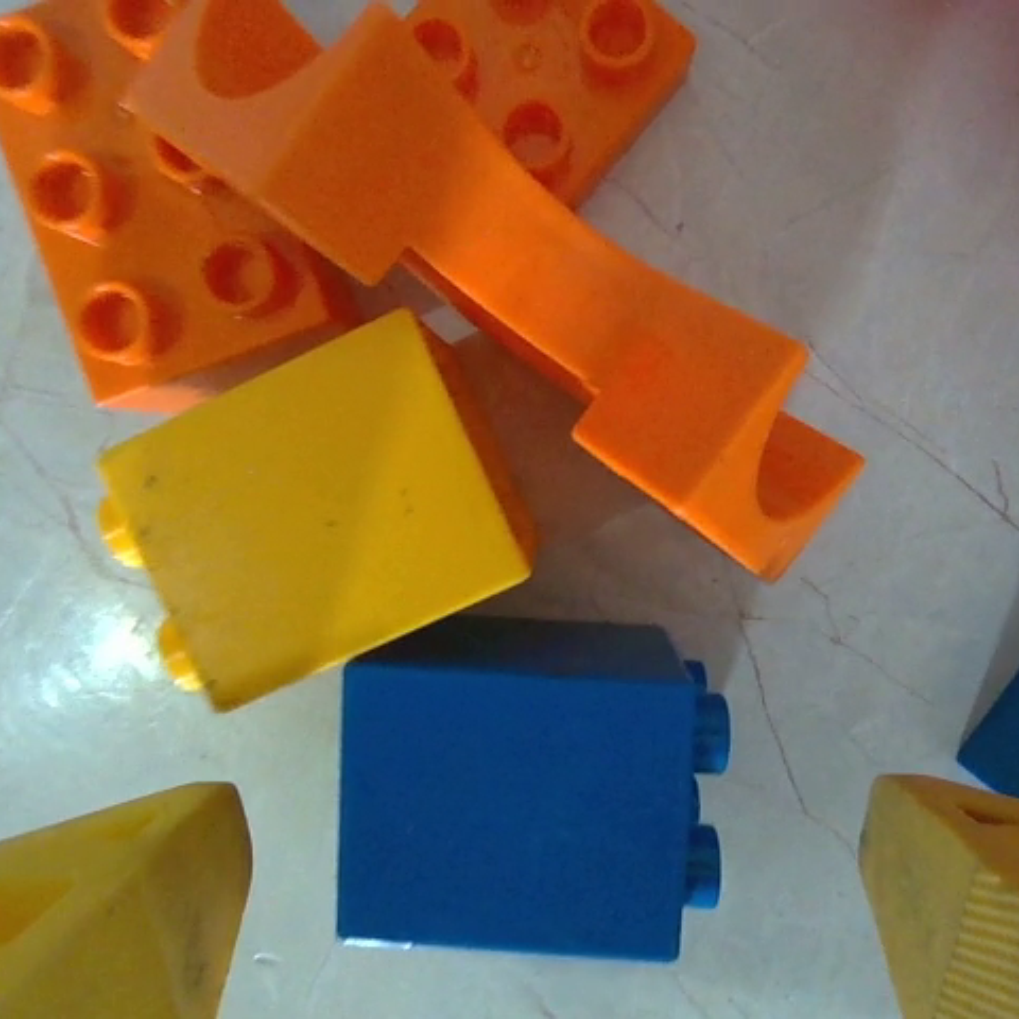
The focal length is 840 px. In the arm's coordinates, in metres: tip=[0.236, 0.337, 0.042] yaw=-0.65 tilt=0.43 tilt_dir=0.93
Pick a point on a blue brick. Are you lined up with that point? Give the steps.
Blue brick: pixel (508, 786)
Where the gripper would land: (553, 827)
Error right in the picture ~ -0.005 m
Error up in the picture ~ 0.005 m
Picture right, in the arm's axes = (cos(yaw), sin(yaw)) = (cos(-0.65), sin(-0.65)) = (0.796, -0.605)
Picture up, in the arm's axes = (-sin(yaw), cos(yaw)) = (0.605, 0.796)
Move = error right * picture right + error up * picture up = -0.005 * (0.796, -0.605) + 0.005 * (0.605, 0.796) = (-0.001, 0.007) m
Goal = tip + move = (0.236, 0.337) + (-0.001, 0.007) = (0.235, 0.344) m
Length of the move = sqrt((-0.001)**2 + 0.007**2) = 0.007 m
Lined up (within 0.02 m)? 0.007 < 0.02, so yes
